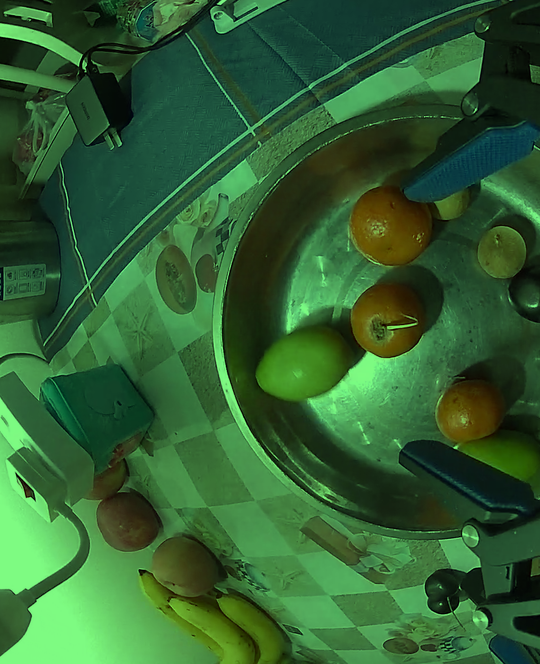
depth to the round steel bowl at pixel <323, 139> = 136 mm
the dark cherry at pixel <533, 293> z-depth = 114 mm
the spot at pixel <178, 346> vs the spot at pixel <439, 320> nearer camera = the spot at pixel <439, 320>
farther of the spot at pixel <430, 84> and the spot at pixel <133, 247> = the spot at pixel <133, 247>
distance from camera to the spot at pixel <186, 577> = 251 mm
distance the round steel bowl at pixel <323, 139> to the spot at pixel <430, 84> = 80 mm
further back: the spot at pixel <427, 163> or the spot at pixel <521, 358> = the spot at pixel <521, 358>
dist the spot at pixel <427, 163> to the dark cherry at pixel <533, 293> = 90 mm
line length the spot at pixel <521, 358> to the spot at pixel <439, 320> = 53 mm
